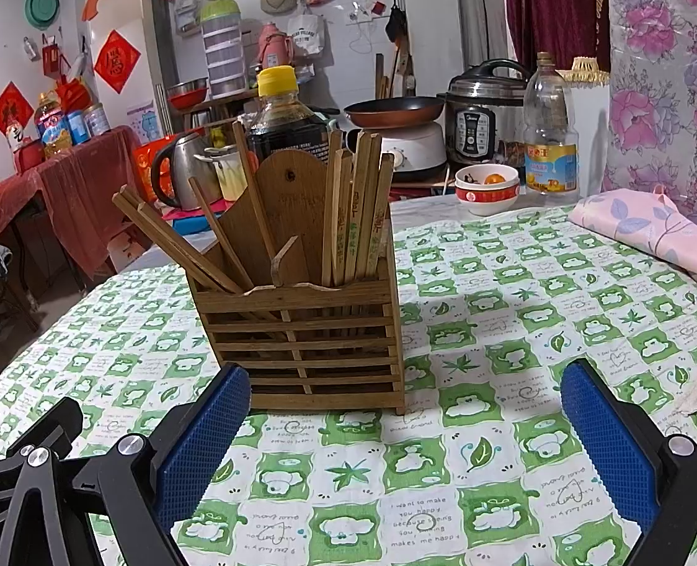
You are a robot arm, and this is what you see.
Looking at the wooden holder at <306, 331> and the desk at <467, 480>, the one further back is the wooden holder.
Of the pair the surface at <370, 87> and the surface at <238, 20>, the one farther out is the surface at <370, 87>.
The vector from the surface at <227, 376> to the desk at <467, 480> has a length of 18.4cm.
